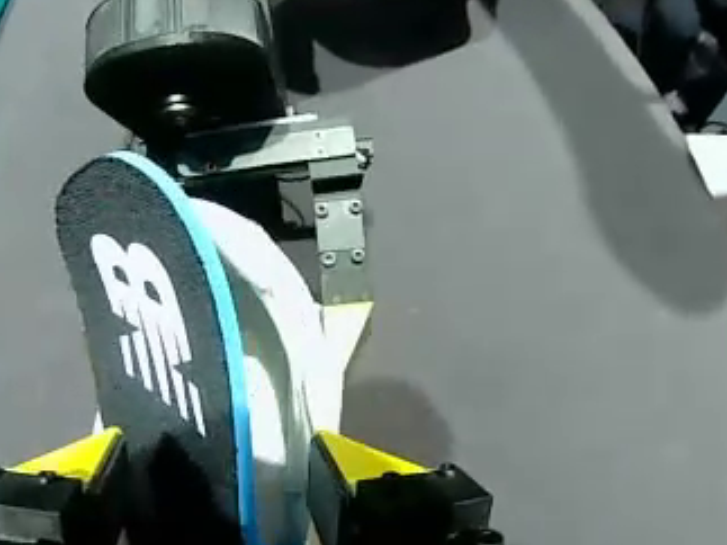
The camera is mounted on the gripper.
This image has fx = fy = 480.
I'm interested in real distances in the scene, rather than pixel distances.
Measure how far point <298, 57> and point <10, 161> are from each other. 22.7 centimetres
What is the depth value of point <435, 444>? 22.7 centimetres
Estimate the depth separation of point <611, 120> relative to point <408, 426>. 9.7 centimetres
